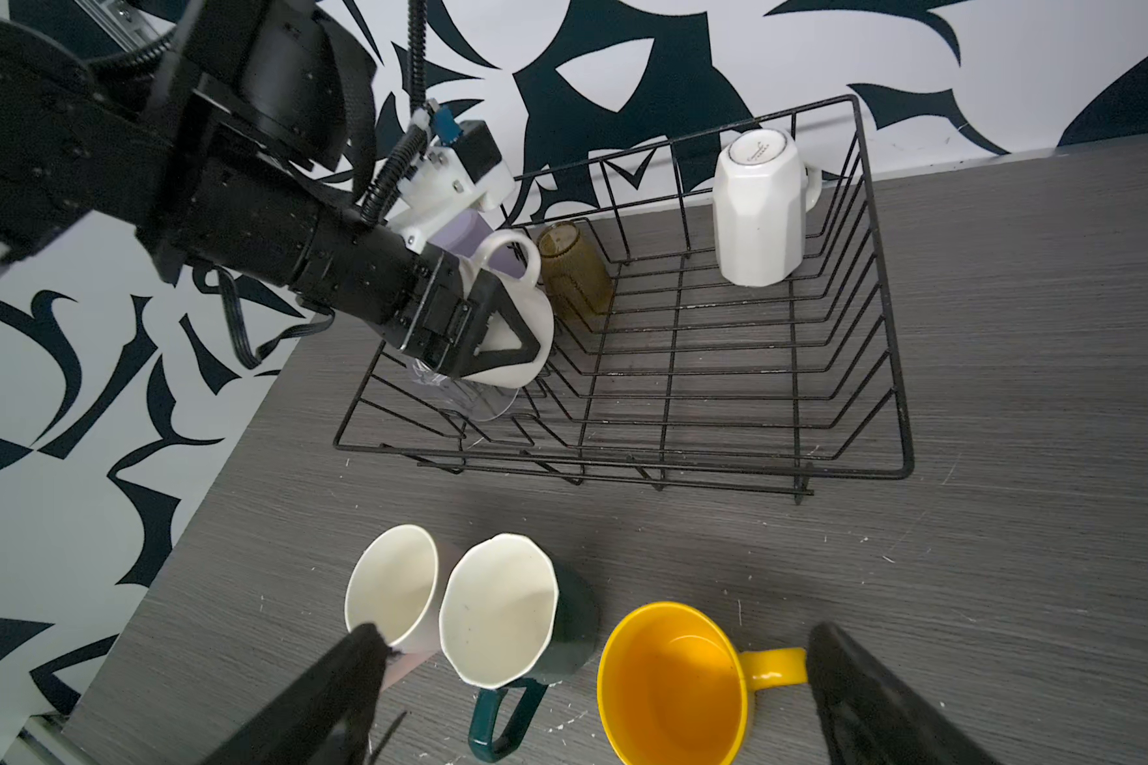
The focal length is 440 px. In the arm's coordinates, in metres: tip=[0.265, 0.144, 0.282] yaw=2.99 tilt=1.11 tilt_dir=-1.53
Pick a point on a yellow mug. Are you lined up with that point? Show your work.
Yellow mug: at (679, 685)
Where the gripper would land, going straight down: (736, 693)
Gap right in the image ≈ -0.039 m
Gap up in the image ≈ 0.005 m
Image right, in the arm's axes = (cos(yaw), sin(yaw)) = (cos(2.99), sin(2.99)) = (-0.989, 0.151)
Image up, in the arm's axes = (-sin(yaw), cos(yaw)) = (-0.151, -0.989)
Move = gap right * image right + gap up * image up = -0.039 * (-0.989, 0.151) + 0.005 * (-0.151, -0.989) = (0.038, -0.011) m
Goal = tip + move = (0.265, 0.144) + (0.038, -0.011) = (0.303, 0.133) m
Distance to move = sqrt(0.038^2 + (-0.011)^2) = 0.040 m
Lined up (within 0.02 m)? 0.040 >= 0.02, so no
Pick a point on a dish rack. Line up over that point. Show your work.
Dish rack: at (718, 386)
Where the gripper would land, going straight down: (736, 693)
Gap right in the image ≈ 0.026 m (measured in the arm's xy plane; from this camera angle, the point appears left of the landing spot)
Gap up in the image ≈ 0.234 m
Image right, in the arm's axes = (cos(yaw), sin(yaw)) = (cos(2.99), sin(2.99)) = (-0.989, 0.151)
Image up, in the arm's axes = (-sin(yaw), cos(yaw)) = (-0.151, -0.989)
Move = gap right * image right + gap up * image up = 0.026 * (-0.989, 0.151) + 0.234 * (-0.151, -0.989) = (-0.061, -0.228) m
Goal = tip + move = (0.265, 0.144) + (-0.061, -0.228) = (0.204, -0.084) m
Distance to move = sqrt((-0.061)^2 + (-0.228)^2) = 0.236 m
Already lined up (within 0.02 m)? 0.236 >= 0.02, so no
